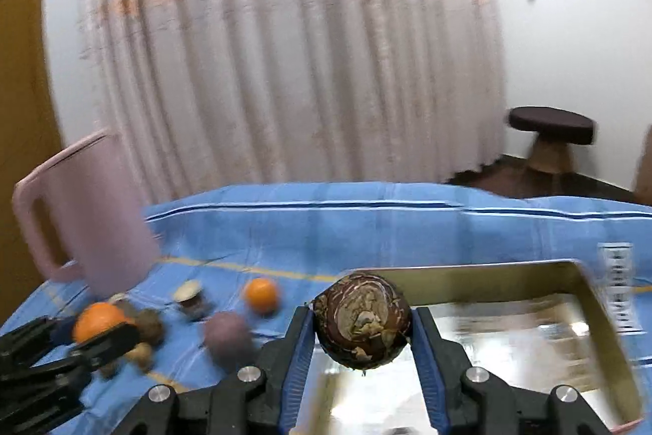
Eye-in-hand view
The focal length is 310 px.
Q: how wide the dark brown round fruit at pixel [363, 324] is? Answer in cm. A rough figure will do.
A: 4 cm
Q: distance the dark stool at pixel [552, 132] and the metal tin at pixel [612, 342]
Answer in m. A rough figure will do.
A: 1.76 m
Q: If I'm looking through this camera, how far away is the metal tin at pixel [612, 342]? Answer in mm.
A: 146 mm
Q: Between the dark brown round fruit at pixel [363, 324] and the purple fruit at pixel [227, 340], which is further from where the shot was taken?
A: the purple fruit
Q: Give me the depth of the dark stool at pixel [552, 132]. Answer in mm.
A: 1460 mm
